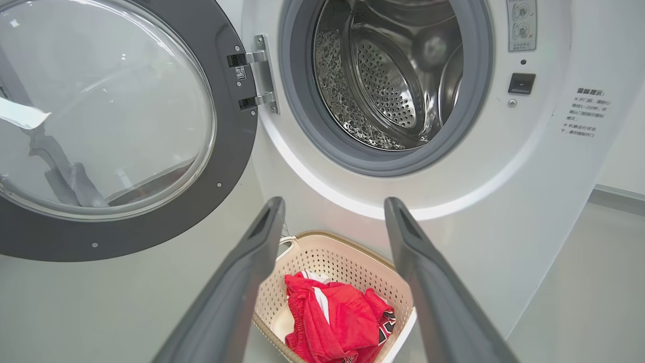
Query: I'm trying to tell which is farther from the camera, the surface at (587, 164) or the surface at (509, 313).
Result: The surface at (509, 313).
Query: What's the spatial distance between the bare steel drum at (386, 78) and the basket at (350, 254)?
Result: About 53.1 centimetres.
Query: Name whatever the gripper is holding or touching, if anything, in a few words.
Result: Nothing; it's empty
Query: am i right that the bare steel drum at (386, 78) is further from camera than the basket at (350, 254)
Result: Yes.
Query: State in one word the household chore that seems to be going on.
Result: Laundry
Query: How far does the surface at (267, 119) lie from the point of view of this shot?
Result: About 53.2 centimetres.
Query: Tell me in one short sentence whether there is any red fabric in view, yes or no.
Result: Yes, there is red fabric in view.
